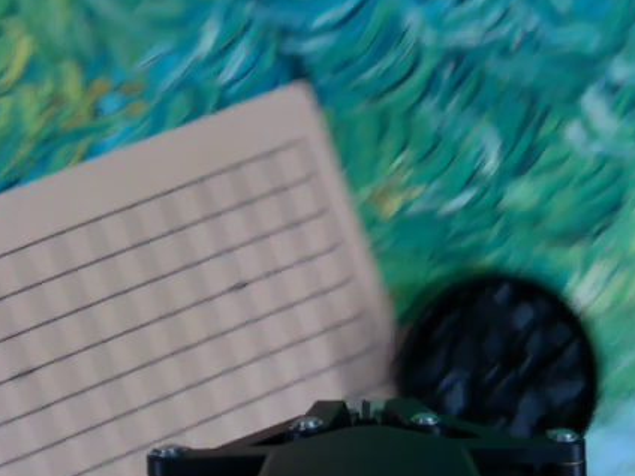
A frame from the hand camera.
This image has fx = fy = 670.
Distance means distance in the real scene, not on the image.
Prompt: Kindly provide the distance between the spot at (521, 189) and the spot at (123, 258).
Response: approximately 260 mm

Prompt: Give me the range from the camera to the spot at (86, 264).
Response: approximately 429 mm

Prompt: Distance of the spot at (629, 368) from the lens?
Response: approximately 454 mm

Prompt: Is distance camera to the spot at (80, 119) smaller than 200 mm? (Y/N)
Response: N

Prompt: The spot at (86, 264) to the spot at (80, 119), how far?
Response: approximately 88 mm

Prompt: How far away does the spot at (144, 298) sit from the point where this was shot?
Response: approximately 433 mm

